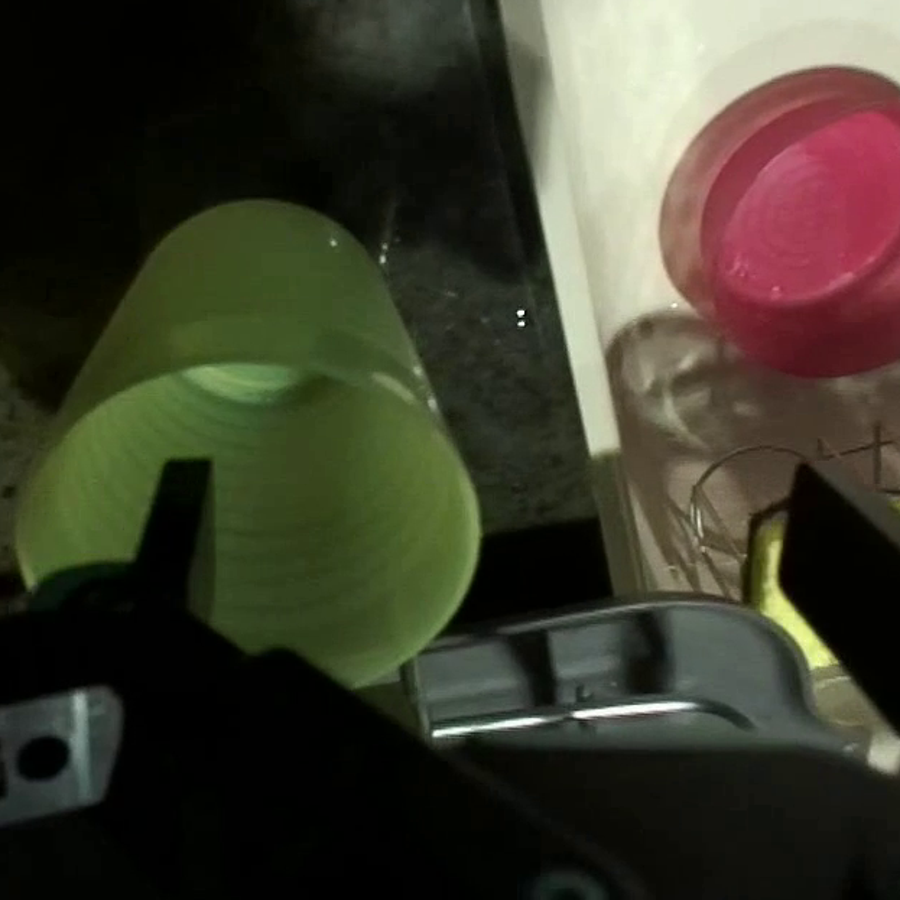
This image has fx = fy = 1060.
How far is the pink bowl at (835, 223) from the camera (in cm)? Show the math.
True size ≈ 12.3 cm
Edges: (768, 364), (897, 88)
Size in pixels = sqrt((897 - 768)^2 + (364 - 88)^2) = 305 px
Distance = focal length * true size / size in pixels = 1060 * 12.3 / 305 = 42.7 cm
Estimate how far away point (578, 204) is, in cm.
44.9
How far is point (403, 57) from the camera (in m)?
0.214
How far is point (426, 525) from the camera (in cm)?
18.6
